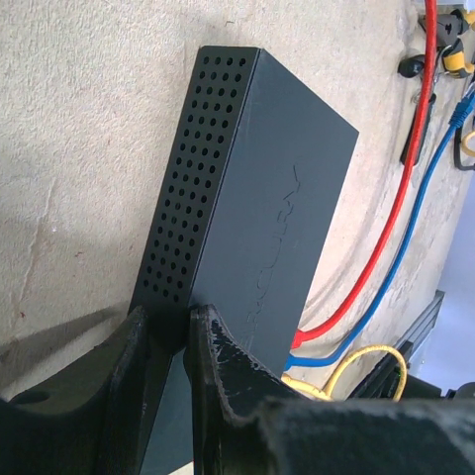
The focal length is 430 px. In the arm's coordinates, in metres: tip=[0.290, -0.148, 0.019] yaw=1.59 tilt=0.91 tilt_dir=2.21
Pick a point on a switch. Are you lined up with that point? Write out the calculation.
Switch: at (237, 138)
Where the gripper would land if lowered straight down: (174, 311)
Gap right in the image ≈ 0.022 m
Gap up in the image ≈ 0.058 m
Image right, in the arm's axes = (cos(yaw), sin(yaw)) = (cos(1.59), sin(1.59)) = (-0.019, 1.000)
Image up, in the arm's axes = (-sin(yaw), cos(yaw)) = (-1.000, -0.019)
Move = gap right * image right + gap up * image up = 0.022 * (-0.019, 1.000) + 0.058 * (-1.000, -0.019) = (-0.058, 0.021) m
Goal = tip + move = (0.290, -0.148) + (-0.058, 0.021) = (0.232, -0.127) m
Distance to move = sqrt((-0.058)^2 + 0.021^2) = 0.062 m
Lined up (within 0.02 m)? 0.062 >= 0.02, so no
